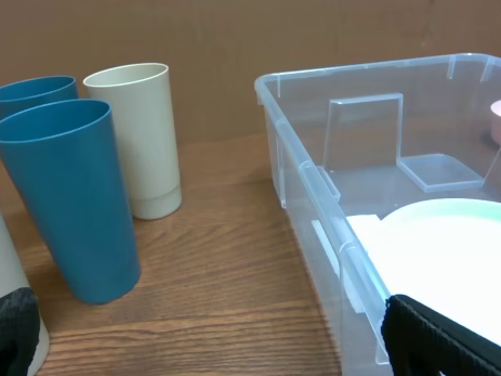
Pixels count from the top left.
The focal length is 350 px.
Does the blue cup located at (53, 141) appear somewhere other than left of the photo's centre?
no

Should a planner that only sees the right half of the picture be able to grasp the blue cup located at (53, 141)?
no

